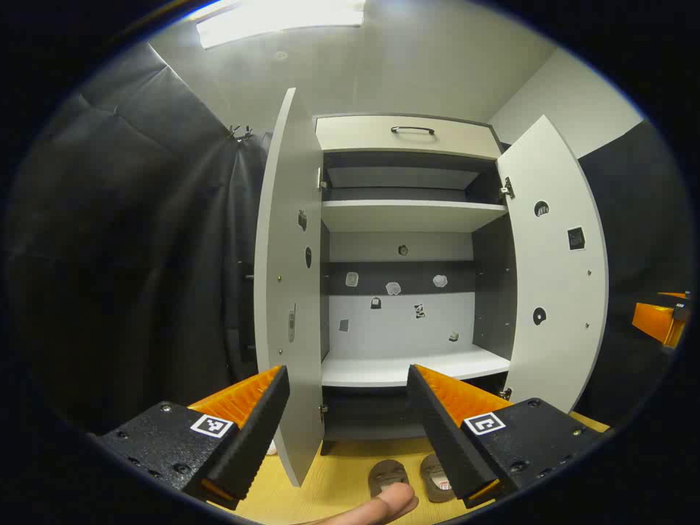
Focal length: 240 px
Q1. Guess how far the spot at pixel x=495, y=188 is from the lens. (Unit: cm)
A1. ~50.4 cm

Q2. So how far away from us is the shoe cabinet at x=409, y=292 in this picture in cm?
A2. ~70.2 cm

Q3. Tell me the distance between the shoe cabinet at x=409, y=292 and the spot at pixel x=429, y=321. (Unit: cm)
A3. ~12.7 cm

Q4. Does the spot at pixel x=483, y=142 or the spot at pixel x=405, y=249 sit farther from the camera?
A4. The spot at pixel x=405, y=249

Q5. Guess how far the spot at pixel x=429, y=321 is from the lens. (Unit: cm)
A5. ~69.0 cm

